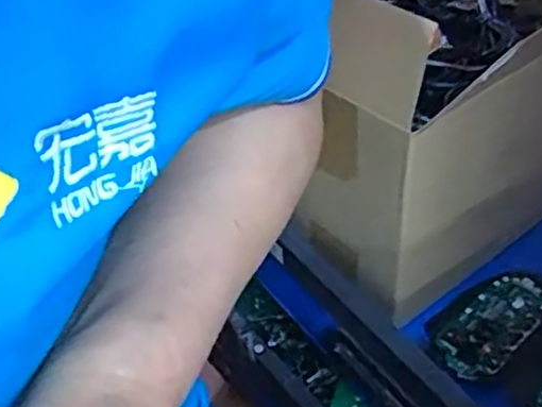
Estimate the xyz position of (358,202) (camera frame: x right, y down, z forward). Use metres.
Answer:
(0.058, -0.001, 0.472)

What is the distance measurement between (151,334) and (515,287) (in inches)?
15.62

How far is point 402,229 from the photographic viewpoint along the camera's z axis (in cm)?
44.6

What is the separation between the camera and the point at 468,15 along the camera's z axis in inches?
20.24

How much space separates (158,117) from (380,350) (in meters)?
0.298

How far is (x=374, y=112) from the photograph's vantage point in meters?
0.412

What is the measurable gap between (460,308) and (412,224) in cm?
10.7

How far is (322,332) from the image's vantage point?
477 mm

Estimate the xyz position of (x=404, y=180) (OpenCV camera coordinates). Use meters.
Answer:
(0.079, -0.014, 0.421)

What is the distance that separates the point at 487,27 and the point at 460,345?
0.218 meters

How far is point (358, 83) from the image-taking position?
16.23 inches

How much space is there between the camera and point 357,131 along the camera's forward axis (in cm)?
43.9

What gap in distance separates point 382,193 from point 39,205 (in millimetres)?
338

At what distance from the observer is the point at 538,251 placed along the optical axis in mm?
557

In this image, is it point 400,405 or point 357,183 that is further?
point 357,183

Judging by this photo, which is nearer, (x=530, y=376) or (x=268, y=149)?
(x=268, y=149)

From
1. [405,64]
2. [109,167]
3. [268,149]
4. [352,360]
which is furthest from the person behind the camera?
[352,360]

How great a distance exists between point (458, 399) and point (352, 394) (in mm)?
150

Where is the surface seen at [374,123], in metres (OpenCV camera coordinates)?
(0.061, -0.047, 0.420)

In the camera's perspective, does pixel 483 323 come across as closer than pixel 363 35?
No

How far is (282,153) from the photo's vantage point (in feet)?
0.944

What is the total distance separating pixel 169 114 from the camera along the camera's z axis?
15.0 centimetres

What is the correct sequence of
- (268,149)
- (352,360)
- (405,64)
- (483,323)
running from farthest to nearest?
(483,323) > (352,360) > (405,64) > (268,149)
